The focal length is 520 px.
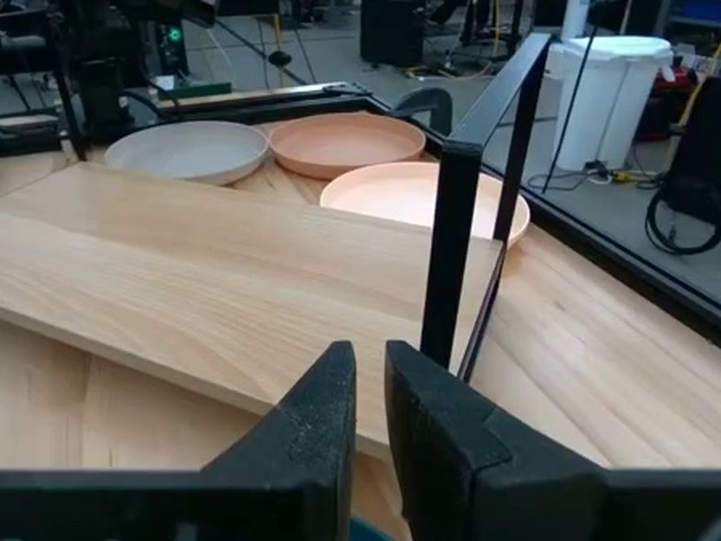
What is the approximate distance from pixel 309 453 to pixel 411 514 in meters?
0.036

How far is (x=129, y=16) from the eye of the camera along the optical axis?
1.819ft

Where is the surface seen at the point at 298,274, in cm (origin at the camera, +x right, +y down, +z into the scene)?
(-4.0, 0.3, 33.2)

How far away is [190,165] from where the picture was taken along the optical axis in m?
0.582

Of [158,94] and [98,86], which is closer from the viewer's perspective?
[98,86]

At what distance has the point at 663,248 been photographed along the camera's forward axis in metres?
2.038

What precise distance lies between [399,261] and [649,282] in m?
0.195

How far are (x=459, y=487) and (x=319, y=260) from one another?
288 millimetres

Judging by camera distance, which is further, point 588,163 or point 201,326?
point 588,163

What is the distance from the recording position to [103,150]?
2.056ft

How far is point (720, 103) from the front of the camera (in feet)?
6.407

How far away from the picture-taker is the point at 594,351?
344 millimetres

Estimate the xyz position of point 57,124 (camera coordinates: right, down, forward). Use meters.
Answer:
(-0.401, -0.192, 0.655)

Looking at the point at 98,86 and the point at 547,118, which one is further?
the point at 547,118

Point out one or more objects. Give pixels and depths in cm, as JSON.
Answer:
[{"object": "shelf", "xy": [168, 284], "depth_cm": 31.5}]

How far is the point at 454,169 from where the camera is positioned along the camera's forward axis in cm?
15.2

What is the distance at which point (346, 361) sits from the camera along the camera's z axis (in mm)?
92

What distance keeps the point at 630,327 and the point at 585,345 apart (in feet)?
0.139
